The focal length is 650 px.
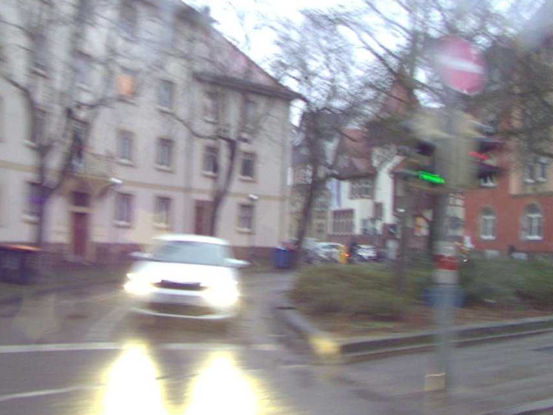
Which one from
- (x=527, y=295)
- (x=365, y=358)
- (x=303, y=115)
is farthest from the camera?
(x=303, y=115)

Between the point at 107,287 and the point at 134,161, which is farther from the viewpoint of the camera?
the point at 134,161

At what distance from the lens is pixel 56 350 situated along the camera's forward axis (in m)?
8.15

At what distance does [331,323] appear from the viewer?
442 inches

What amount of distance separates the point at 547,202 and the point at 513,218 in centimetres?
348

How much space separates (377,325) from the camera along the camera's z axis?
1123cm

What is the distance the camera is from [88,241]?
2927 cm

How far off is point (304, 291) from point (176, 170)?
20519 millimetres

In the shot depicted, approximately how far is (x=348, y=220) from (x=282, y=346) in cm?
6669

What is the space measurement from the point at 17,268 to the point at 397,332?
11341mm

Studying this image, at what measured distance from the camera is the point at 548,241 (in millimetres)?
50683

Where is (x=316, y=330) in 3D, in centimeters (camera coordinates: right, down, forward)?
(58, 181, 1021)

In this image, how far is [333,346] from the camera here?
9.10 meters

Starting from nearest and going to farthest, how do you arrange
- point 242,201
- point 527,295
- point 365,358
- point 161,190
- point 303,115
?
point 365,358 < point 527,295 < point 303,115 < point 161,190 < point 242,201

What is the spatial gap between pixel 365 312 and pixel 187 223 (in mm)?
24171

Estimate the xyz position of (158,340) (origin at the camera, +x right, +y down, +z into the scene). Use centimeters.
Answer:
(-175, 191, 949)

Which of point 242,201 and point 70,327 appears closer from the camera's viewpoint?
point 70,327

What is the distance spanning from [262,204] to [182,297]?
29.4 metres

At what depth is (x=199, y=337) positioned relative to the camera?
10216mm

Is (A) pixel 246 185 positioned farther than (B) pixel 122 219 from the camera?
Yes

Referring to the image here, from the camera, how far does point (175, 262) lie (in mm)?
11504

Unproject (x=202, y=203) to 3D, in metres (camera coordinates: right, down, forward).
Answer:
(-4.25, -0.25, 37.35)

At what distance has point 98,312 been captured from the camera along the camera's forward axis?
12.2 metres
